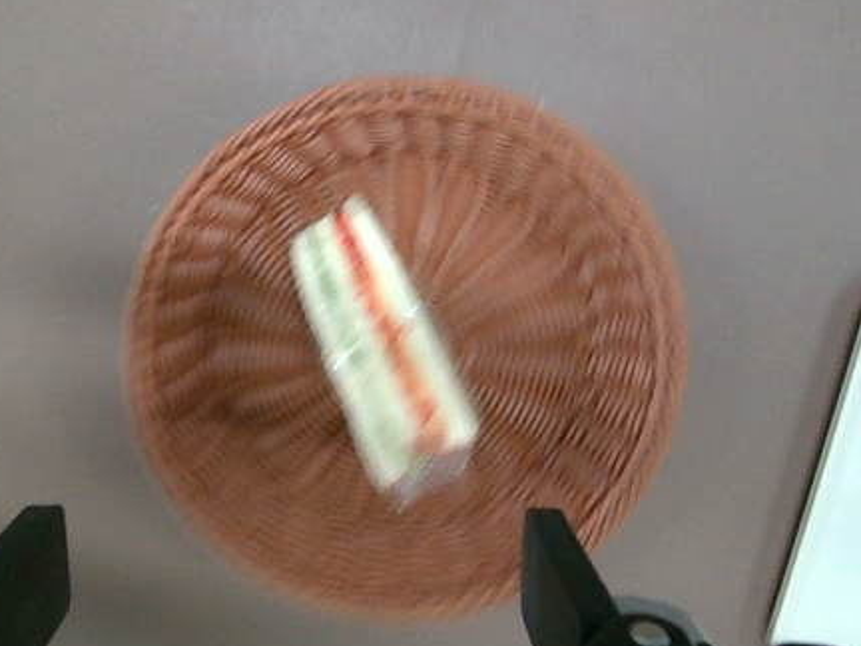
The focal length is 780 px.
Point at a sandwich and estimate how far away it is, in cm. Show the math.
Location: (383, 369)
Endpoints: (328, 373), (433, 326)
Size in the image = sqrt((433 - 328)^2 + (373 - 326)^2) = 115 px
Physical size: about 5.5 cm
Depth = focal length * physical size / size in the image = 780 * 5.5 / 115 = 37.3 cm
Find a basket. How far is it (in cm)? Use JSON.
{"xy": [216, 323], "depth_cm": 44.0}
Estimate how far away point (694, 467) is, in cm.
46.3
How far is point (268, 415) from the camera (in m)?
0.449
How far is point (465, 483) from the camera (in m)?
0.453
